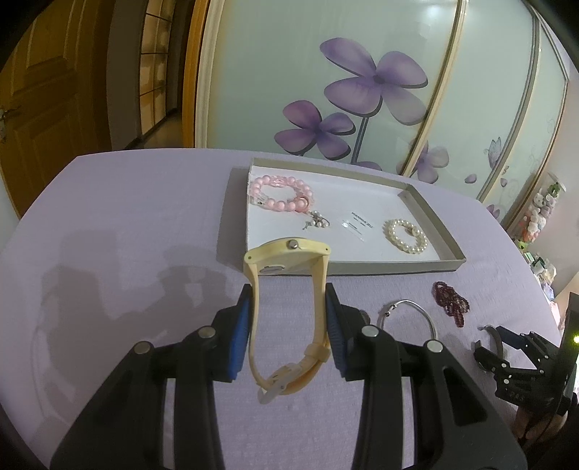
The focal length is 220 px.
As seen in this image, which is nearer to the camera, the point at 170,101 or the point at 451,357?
the point at 451,357

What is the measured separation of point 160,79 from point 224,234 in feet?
10.52

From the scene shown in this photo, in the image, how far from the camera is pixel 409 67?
520mm

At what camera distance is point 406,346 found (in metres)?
0.07

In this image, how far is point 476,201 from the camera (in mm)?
535

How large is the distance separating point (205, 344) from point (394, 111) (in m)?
0.87

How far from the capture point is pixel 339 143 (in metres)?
0.74

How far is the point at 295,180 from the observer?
1.043ft

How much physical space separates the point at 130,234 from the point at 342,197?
0.947 ft

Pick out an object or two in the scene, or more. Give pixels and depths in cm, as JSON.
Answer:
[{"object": "white card", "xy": [357, 225], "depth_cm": 28.4}, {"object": "cream-yellow wristwatch", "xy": [290, 311], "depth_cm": 18.1}]

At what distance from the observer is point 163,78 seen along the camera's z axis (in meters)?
2.15

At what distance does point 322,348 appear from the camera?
0.10 meters

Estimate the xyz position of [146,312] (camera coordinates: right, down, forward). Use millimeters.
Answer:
(-117, 64, 149)

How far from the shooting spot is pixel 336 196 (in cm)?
32.2

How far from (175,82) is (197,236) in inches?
139.61

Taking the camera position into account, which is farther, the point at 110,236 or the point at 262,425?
the point at 110,236

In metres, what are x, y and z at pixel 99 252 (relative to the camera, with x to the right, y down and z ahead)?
(-0.202, 0.017, 0.173)

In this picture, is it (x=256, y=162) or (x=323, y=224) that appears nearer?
(x=323, y=224)
